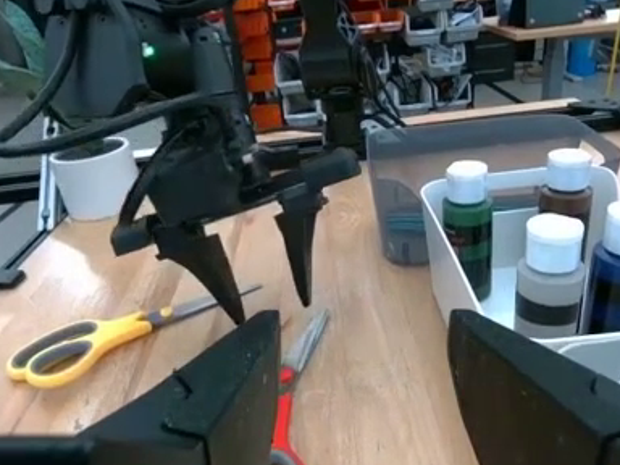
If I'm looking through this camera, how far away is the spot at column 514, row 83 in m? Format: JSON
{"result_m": 3.623}
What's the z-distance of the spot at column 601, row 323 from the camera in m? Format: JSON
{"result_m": 0.287}
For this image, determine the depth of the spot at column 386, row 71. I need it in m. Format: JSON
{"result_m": 2.291}
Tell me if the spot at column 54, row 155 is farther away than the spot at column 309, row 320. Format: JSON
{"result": true}
